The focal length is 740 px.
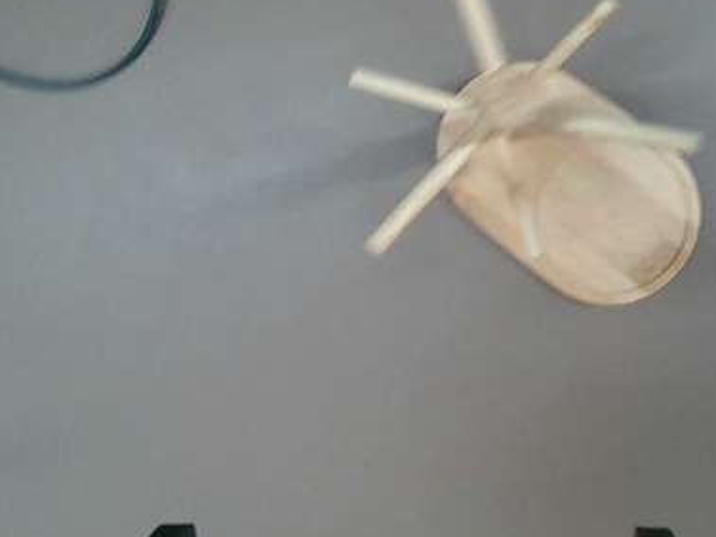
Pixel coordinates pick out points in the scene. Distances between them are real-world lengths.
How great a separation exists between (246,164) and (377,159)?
103 mm

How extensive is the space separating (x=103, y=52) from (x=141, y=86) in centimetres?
3.8

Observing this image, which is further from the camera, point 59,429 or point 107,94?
point 59,429

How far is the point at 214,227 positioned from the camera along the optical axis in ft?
2.000

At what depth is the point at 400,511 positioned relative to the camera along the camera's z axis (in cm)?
62.2

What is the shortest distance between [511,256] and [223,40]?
27.6 cm

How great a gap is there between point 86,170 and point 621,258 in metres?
0.427

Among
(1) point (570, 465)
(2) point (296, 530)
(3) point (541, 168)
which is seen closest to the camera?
(3) point (541, 168)

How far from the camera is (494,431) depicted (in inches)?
23.64

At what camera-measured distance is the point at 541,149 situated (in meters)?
0.553

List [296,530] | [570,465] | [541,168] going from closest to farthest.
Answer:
[541,168], [570,465], [296,530]

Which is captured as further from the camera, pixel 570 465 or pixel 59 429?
pixel 59 429

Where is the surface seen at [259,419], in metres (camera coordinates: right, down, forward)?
(-0.080, 0.126, 0.627)

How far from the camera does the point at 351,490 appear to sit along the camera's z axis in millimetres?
625

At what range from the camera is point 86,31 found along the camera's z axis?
1.973 ft

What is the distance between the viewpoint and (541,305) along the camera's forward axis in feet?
1.904

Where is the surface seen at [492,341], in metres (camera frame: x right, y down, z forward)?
(0.109, 0.060, 0.590)

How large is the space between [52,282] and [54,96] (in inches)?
5.81

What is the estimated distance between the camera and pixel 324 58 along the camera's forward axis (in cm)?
57.8

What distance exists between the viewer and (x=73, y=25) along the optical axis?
0.602 m

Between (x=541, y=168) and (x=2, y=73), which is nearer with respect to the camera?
(x=541, y=168)

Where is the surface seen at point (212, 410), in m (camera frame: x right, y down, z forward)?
(-0.119, 0.118, 0.632)
